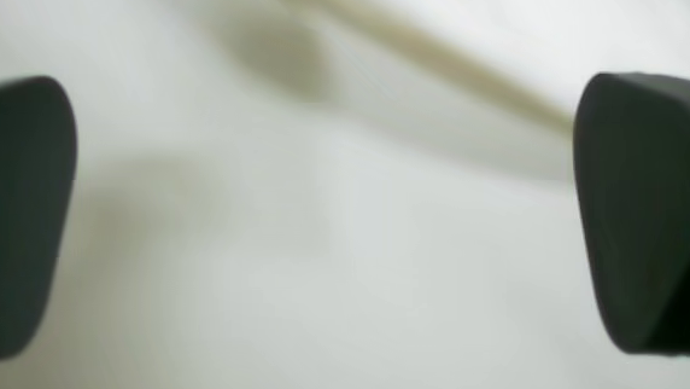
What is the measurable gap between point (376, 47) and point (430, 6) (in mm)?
23

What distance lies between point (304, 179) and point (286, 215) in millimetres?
15

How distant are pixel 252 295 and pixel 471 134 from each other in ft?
0.327

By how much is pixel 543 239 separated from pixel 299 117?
9.7 cm

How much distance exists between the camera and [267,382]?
0.808ft

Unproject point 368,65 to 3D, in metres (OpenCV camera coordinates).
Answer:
(0.009, -0.047, 0.236)

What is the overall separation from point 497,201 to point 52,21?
0.184 m

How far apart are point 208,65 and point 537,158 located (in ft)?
0.412

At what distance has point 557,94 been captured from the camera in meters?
0.222

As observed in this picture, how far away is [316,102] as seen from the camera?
0.792 feet

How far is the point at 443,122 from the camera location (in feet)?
0.766

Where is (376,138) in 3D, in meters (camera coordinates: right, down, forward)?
(0.012, -0.021, 0.239)

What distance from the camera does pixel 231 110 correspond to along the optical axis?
0.247 meters

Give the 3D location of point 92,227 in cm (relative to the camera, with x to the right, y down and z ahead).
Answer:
(-9.8, 1.2, 25.4)

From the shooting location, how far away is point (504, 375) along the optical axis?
0.231 m

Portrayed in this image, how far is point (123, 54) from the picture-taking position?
0.822 feet

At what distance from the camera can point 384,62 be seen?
234 mm

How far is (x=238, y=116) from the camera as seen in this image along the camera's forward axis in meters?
0.247
